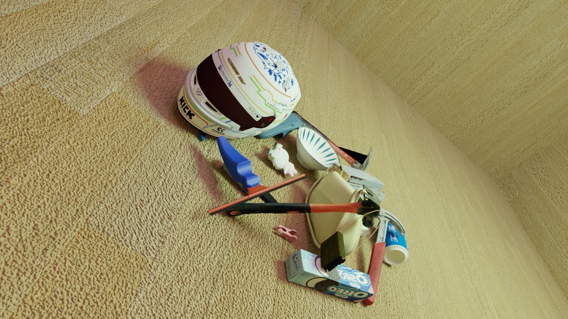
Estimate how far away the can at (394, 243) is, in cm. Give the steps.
Edges: (390, 223), (387, 263)
Real size ≈ 12.4 cm
Size in the image = √((390 - 387)² + (263 - 223)²) = 40 px
Focal length ≈ 410 px
Distance = focal length · real size / size in the image = 410 · 12.4 / 40 = 127.1 cm
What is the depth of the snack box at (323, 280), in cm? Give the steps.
Edges: (285, 262), (372, 290)
Real size ≈ 20.9 cm
Size in the image = √((372 - 285)² + (290 - 262)²) = 91 px
Distance = focal length · real size / size in the image = 410 · 20.9 / 91 = 94.2 cm
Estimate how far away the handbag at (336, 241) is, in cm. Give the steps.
Edges: (320, 257), (379, 212)
Real size ≈ 15.8 cm
Size in the image = √((379 - 320)² + (257 - 212)²) = 74 px
Distance = focal length · real size / size in the image = 410 · 15.8 / 74 = 87.5 cm
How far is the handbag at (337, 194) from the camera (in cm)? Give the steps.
Edges: (344, 178), (345, 254)
Real size ≈ 19.6 cm
Size in the image = √((345 - 344)² + (254 - 178)²) = 76 px
Distance = focal length · real size / size in the image = 410 · 19.6 / 76 = 105.7 cm
